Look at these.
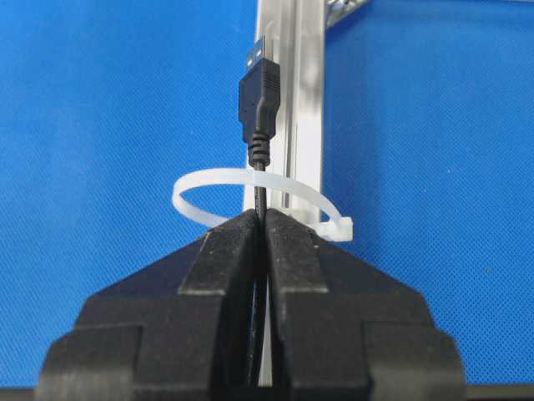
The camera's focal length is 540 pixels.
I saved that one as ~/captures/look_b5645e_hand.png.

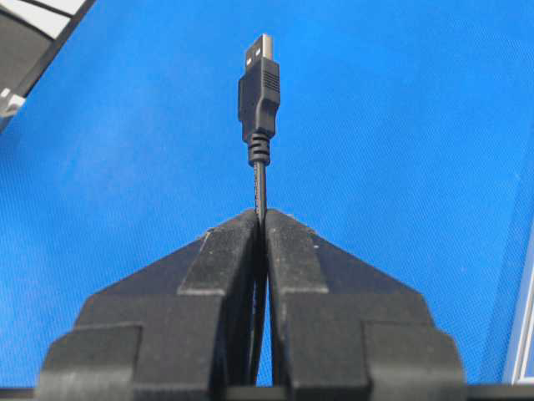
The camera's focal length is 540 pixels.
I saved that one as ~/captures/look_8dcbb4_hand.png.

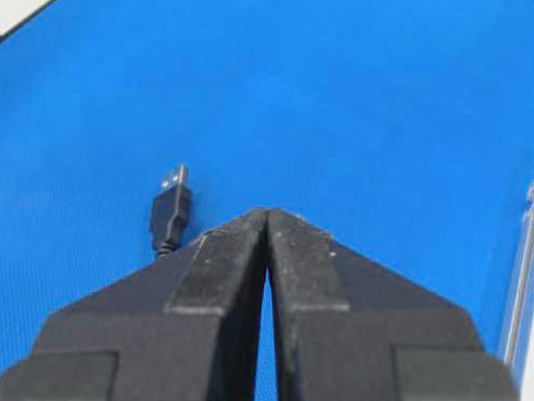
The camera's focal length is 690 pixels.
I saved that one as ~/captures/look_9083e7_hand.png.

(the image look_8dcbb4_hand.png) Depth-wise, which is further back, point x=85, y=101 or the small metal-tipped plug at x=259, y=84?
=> point x=85, y=101
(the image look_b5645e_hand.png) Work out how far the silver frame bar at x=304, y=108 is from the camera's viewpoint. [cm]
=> 20.6
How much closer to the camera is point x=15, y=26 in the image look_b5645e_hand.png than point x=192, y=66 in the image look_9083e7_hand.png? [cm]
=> 7.9
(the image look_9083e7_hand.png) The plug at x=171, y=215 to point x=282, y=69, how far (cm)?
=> 12.6
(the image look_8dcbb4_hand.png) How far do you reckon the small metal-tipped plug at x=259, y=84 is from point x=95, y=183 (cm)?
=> 12.8
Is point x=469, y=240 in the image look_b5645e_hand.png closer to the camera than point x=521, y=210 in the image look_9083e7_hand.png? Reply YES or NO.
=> YES.
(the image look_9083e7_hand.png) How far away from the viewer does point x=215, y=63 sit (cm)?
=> 35.8
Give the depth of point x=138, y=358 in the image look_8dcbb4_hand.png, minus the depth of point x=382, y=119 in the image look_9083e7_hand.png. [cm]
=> -28.7
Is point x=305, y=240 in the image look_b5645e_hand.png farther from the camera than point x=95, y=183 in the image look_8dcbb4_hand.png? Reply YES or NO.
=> NO.
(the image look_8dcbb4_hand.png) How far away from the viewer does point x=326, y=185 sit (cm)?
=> 26.4
